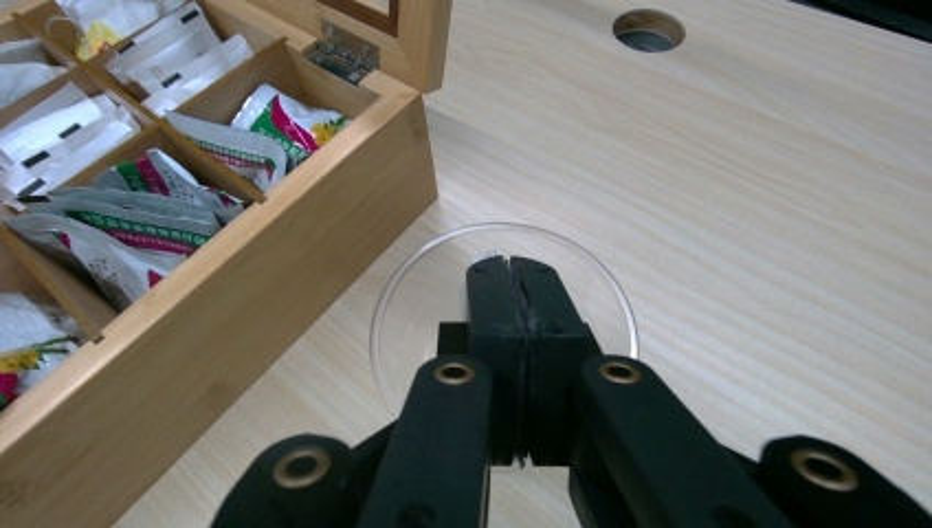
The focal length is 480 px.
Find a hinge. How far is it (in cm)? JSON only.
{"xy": [344, 53], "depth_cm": 22.2}
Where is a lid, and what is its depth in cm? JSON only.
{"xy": [403, 27], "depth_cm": 19.7}
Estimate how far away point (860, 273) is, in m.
0.232
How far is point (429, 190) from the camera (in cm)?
25.8
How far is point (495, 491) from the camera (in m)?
0.194
